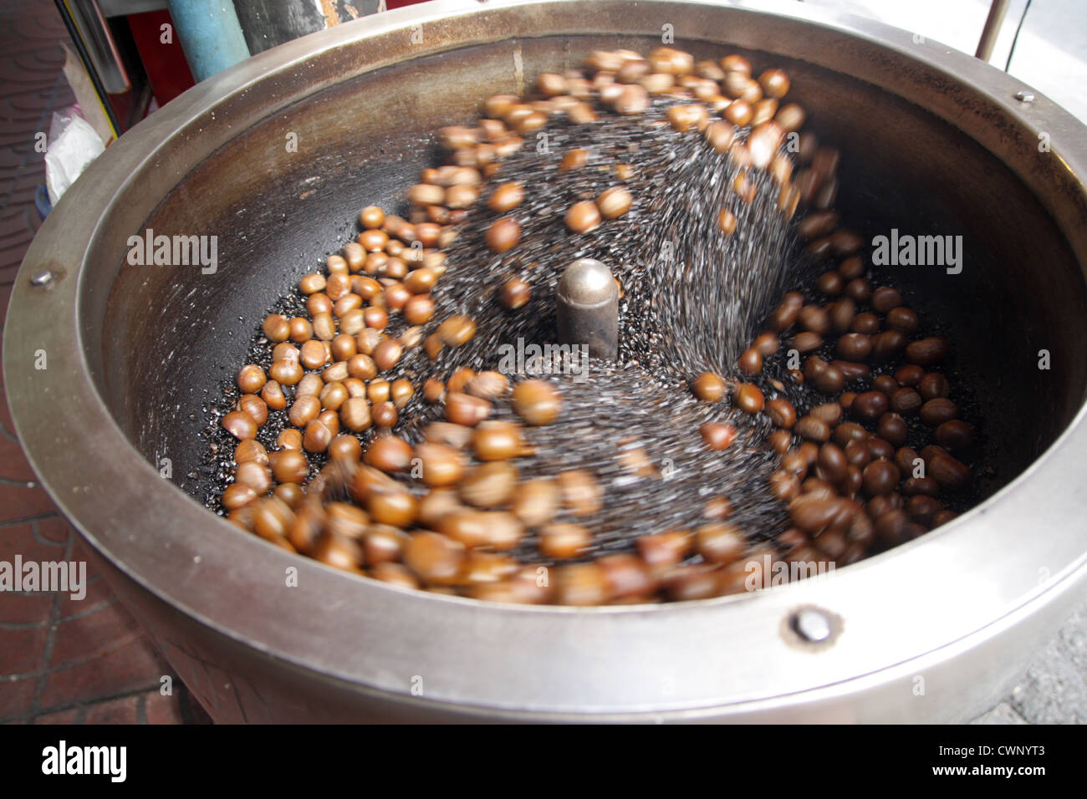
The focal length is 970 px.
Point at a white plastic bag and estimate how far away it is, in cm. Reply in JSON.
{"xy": [68, 151], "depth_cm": 128.2}
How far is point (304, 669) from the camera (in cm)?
53.6
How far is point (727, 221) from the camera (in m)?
0.944
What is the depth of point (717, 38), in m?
1.000
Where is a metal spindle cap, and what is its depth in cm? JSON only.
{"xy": [588, 307], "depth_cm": 83.8}
